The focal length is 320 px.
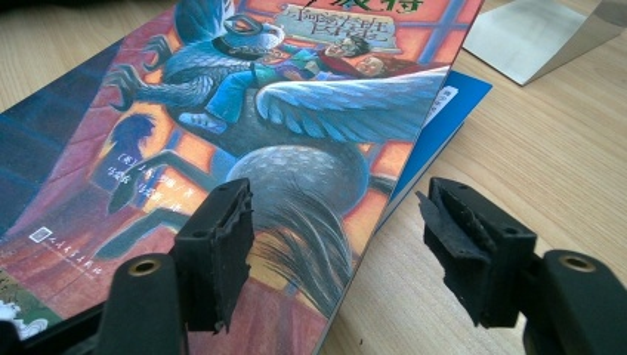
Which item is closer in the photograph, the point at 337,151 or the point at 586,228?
the point at 337,151

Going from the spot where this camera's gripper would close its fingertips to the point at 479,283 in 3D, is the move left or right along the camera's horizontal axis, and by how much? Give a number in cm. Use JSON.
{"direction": "right", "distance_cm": 2.8}

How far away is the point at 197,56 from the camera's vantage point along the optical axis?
167mm

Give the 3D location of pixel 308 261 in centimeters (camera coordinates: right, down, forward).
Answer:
(-0.1, 2.7, 10.2)

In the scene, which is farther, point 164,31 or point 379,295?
point 164,31

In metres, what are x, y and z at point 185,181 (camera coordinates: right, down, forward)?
(-0.048, 0.001, 0.122)

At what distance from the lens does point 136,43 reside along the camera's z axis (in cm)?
17.3

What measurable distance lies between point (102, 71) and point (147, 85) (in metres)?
0.03

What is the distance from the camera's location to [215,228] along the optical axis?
0.07m

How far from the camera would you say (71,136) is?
13.4 centimetres

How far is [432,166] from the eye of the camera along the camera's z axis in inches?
7.48

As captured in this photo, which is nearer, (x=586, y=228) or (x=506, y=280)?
(x=506, y=280)

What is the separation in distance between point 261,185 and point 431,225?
0.204 ft

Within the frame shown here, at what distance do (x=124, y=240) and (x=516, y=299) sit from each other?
11.4 cm

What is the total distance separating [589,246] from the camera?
6.36 inches

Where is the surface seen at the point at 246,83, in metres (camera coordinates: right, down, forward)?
(-0.032, -0.045, 0.154)

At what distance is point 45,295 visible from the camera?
96 millimetres

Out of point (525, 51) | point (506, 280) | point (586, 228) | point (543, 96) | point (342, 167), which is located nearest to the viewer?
point (506, 280)

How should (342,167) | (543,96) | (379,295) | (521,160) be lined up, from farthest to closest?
(543,96), (521,160), (379,295), (342,167)

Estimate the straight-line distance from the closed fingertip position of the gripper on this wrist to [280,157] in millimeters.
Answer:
30

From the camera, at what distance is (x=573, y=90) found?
0.23 m

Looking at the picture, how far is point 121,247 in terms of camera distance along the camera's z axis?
0.11 metres

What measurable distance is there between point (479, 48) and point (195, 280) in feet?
0.92

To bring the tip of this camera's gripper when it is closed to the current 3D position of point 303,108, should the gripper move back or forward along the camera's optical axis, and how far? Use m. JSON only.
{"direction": "forward", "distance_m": 0.030}

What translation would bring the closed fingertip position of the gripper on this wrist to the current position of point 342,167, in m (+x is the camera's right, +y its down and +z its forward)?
(0.002, -0.010, 0.009)

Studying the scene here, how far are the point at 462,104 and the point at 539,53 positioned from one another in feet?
0.47

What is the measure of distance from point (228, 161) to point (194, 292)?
0.223 ft
